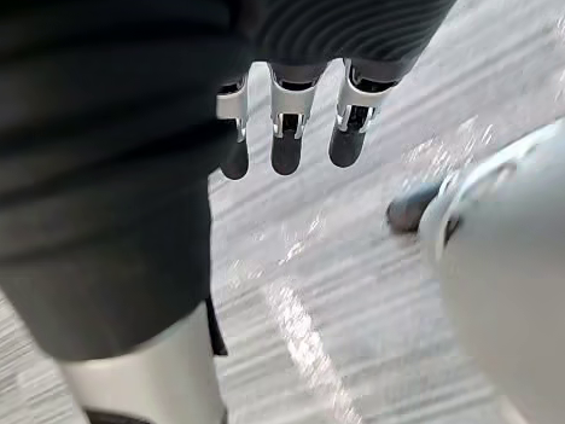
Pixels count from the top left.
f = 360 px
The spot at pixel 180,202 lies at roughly 6.3 cm from the camera.
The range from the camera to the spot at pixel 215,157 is 6.5 cm.
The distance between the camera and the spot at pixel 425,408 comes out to 53.0 cm.
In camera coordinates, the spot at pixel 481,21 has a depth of 50.4 cm.
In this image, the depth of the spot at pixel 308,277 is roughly 57.3 cm.
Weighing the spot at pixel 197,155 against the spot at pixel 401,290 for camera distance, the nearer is the spot at pixel 197,155.
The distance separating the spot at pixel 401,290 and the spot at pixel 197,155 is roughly 52.2 cm.
